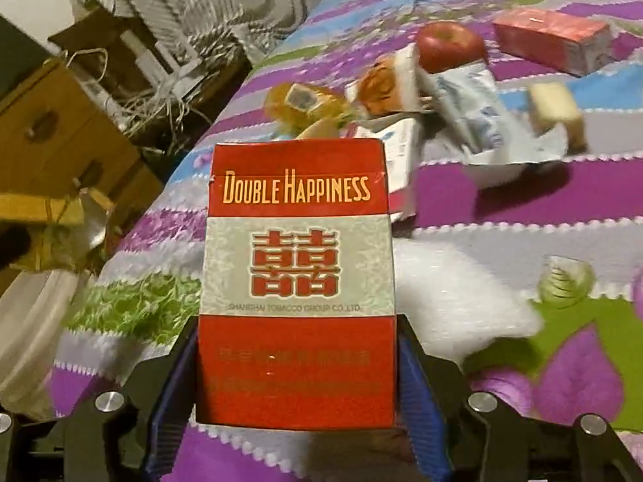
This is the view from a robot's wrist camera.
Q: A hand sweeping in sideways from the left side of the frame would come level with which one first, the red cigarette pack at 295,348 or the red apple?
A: The red cigarette pack
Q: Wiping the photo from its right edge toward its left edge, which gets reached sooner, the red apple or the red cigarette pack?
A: The red apple
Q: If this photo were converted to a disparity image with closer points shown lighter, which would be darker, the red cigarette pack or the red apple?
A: The red apple
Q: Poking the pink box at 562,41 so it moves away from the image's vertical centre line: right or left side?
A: Left
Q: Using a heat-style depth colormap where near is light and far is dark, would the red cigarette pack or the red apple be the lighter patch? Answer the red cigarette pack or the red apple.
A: The red cigarette pack
